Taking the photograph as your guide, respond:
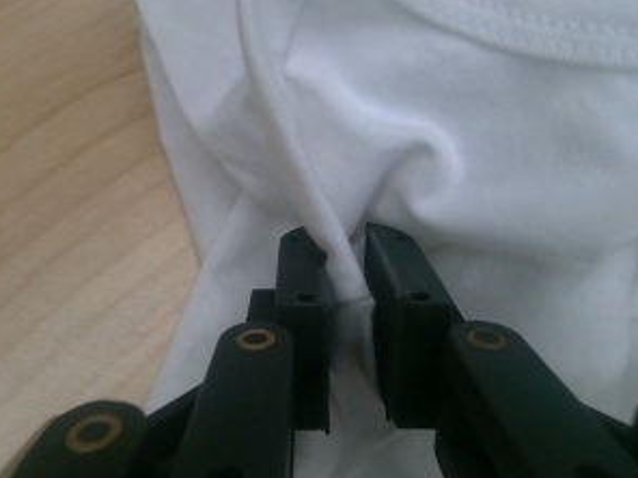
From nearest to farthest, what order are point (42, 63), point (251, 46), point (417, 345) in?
point (417, 345), point (251, 46), point (42, 63)

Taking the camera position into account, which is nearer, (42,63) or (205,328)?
(205,328)

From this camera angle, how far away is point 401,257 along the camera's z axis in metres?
0.09

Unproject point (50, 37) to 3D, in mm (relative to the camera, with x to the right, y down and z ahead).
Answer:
(-74, -55, 124)

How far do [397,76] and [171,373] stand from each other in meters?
0.09

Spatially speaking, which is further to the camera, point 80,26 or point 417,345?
point 80,26

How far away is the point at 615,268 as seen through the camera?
11.7 centimetres

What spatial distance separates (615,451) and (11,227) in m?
0.12

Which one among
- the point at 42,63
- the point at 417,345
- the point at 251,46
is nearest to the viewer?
the point at 417,345

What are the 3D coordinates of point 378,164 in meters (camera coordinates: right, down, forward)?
(0.013, -0.017, 0.105)

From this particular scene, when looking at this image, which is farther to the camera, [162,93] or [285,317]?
[162,93]

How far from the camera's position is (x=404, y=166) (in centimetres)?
10.8

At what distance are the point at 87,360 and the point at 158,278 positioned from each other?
24 mm

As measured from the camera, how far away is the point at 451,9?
116mm

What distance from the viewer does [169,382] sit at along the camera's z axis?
0.10m

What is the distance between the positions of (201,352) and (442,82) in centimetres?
8.5

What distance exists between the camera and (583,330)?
109mm

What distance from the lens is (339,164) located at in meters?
0.10

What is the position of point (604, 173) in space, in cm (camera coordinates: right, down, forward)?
(7.0, -1.6, 11.7)

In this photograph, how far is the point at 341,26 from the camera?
0.11m

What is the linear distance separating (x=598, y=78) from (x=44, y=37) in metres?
0.15

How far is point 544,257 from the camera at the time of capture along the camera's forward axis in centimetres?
10.9

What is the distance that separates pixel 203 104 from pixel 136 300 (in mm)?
48
